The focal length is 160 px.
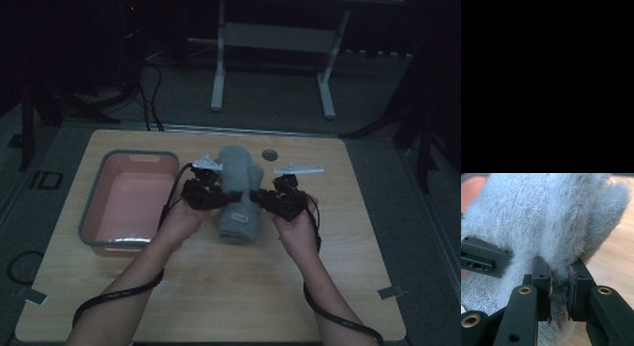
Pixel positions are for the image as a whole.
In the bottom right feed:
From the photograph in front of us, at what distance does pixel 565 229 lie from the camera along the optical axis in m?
0.081

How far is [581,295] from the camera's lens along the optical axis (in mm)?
77

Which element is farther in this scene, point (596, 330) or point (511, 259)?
point (511, 259)

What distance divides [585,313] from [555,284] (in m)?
0.023

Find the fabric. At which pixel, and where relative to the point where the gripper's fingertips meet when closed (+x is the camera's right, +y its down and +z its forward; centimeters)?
(557, 227), offset (0.2, -2.3, -3.1)

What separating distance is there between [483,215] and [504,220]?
0.089 feet

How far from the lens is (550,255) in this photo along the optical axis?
8.7 cm

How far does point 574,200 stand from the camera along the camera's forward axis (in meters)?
0.079

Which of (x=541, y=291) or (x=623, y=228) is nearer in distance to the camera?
(x=541, y=291)

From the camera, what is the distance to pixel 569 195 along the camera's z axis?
0.080 meters

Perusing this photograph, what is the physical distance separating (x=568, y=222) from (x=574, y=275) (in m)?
0.027

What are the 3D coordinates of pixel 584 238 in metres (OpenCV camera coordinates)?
(0.021, -0.012, 0.092)

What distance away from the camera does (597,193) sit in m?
0.086

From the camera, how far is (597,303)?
0.063m

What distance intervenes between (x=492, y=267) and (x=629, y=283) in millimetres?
202

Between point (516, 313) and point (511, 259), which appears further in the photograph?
point (511, 259)

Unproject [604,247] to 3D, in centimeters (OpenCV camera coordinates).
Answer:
(9.6, -2.0, 26.7)

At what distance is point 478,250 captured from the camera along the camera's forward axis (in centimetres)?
8.4
